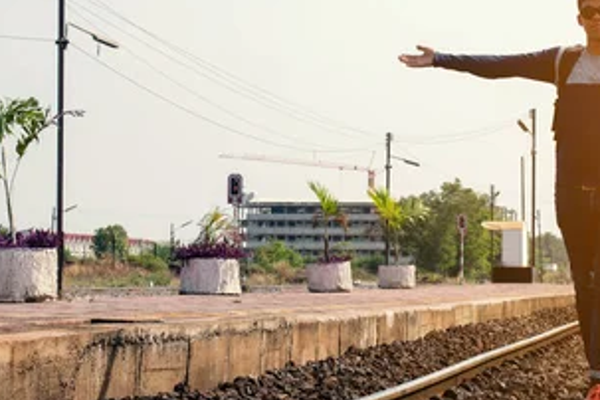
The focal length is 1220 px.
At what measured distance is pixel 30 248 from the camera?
15625 millimetres

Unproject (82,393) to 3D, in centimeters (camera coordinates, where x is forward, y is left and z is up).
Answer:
(660, 116, -103)

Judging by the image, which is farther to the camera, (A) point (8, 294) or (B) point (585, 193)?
(A) point (8, 294)

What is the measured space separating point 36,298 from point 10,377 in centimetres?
986

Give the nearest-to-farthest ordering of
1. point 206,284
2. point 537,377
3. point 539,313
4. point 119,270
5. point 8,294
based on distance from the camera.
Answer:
1. point 537,377
2. point 8,294
3. point 206,284
4. point 539,313
5. point 119,270

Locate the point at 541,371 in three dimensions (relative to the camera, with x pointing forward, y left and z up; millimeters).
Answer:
(10443, -2077, -1473)

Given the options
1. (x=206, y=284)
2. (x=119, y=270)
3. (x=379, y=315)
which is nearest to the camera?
(x=379, y=315)

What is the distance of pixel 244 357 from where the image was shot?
8745 mm

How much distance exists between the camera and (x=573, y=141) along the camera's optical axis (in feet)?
20.0

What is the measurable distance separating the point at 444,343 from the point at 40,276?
5.33 metres

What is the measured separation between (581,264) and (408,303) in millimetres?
11134

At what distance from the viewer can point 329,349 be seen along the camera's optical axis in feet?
35.9

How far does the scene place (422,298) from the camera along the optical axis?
2180cm

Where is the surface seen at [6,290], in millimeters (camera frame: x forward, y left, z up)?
(15503, 3669, -1128)

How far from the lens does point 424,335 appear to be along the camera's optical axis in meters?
15.0

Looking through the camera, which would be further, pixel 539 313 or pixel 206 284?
pixel 539 313

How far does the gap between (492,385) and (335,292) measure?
55.7 ft

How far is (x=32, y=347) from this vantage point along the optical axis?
612 cm

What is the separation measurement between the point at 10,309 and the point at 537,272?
64898mm

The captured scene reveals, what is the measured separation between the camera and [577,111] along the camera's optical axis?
6.07 metres

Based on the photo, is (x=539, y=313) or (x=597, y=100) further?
(x=539, y=313)

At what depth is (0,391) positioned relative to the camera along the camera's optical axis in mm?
5814

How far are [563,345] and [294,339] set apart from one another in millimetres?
5307
